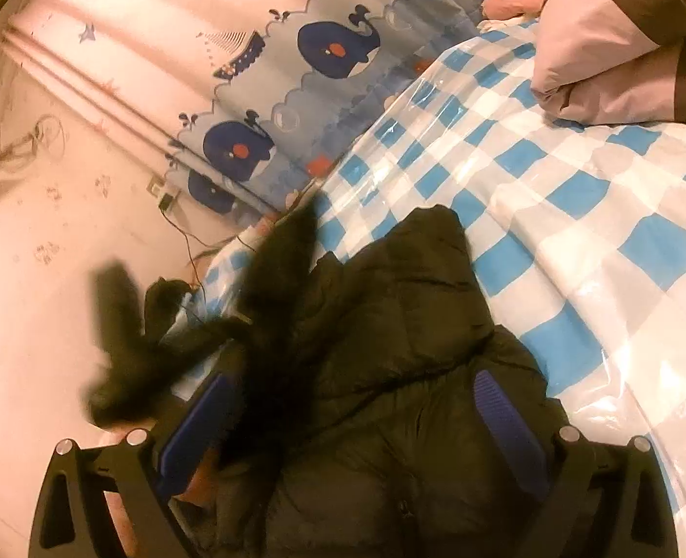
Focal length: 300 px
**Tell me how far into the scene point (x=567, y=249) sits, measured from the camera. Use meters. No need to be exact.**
0.19 m

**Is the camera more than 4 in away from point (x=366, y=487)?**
yes

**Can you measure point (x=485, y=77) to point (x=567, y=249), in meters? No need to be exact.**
0.41 m

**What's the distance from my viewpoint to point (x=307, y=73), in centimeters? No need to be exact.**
72 cm

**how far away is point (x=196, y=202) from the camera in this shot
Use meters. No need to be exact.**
1.10 m

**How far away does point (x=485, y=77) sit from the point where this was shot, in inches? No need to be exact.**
16 in

